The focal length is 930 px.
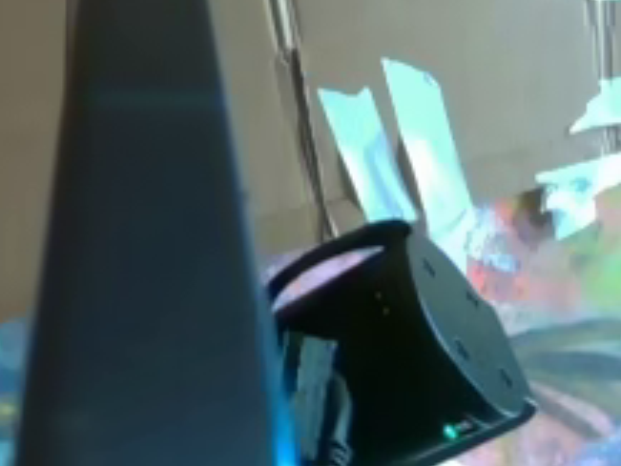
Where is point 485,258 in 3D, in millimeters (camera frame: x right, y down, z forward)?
(181, 29, 1085)

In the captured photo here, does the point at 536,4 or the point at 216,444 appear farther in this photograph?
the point at 536,4

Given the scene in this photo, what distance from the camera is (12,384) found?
1025mm

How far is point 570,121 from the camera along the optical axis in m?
1.039

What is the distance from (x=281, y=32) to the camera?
0.935 meters

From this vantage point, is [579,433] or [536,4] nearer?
[536,4]

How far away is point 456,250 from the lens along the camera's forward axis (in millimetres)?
1073

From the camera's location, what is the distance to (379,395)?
0.260m

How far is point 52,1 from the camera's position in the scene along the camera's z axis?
34.34 inches

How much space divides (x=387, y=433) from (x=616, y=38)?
836 millimetres

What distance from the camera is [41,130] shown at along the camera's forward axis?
3.011 ft

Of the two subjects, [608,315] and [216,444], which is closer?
[216,444]

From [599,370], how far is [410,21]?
48.3 cm

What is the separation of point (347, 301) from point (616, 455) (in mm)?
1059

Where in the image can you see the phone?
(141, 295)

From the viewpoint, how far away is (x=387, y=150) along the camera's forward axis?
1.006 meters

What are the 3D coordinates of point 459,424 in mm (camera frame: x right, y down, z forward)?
(38, 51, 264)

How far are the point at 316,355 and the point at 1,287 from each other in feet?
2.588
